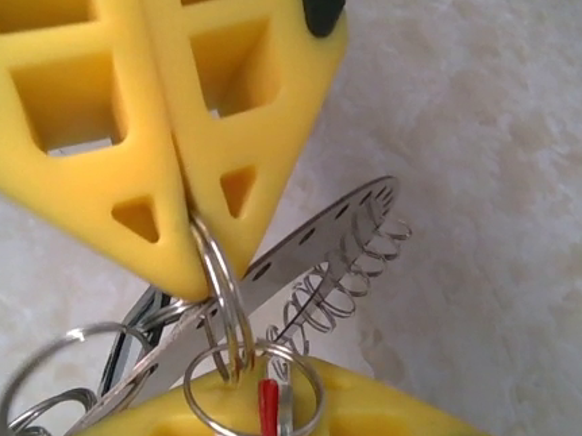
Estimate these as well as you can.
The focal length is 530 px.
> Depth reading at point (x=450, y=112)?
514 millimeters
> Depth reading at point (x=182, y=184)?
63 millimeters
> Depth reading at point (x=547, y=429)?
400 millimeters
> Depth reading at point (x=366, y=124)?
483 millimeters
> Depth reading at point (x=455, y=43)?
561 millimeters
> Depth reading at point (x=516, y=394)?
406 millimeters
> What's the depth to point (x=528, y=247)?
467 millimeters
